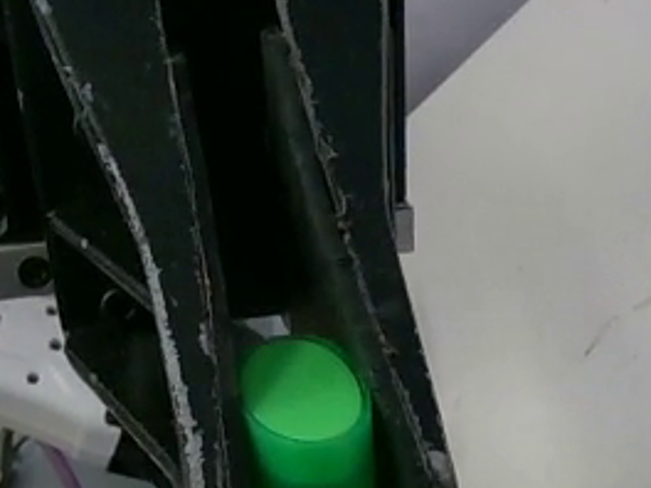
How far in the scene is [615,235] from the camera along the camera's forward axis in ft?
1.543

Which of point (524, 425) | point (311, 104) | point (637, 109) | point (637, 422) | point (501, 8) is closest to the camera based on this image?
point (311, 104)

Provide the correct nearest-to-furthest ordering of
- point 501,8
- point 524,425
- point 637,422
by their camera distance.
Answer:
point 637,422 < point 524,425 < point 501,8

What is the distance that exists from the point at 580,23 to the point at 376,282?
1.641 ft

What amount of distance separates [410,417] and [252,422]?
0.67 inches

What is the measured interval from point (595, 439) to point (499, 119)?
0.773 ft

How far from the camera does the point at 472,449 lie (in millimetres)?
473

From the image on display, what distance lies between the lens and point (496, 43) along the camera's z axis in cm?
63.6

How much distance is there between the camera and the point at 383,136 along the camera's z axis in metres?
0.123

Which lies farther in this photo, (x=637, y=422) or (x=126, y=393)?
(x=637, y=422)

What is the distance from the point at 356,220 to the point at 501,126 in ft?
1.588

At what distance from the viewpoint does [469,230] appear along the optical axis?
22.10 inches

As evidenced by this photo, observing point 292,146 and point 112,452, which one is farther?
point 112,452

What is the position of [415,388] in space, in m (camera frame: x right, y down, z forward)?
(0.010, 0.016, 0.105)

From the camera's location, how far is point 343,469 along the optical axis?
0.098 meters

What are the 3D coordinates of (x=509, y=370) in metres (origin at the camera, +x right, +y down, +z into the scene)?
(0.092, 0.064, 0.481)

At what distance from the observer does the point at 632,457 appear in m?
0.399

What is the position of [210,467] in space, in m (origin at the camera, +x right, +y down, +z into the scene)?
(-0.012, 0.023, 0.099)

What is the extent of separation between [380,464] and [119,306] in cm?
6.7

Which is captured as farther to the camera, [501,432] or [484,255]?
[484,255]

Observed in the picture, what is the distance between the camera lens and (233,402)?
0.102m

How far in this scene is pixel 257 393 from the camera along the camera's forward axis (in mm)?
102

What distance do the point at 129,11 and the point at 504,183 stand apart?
0.450m
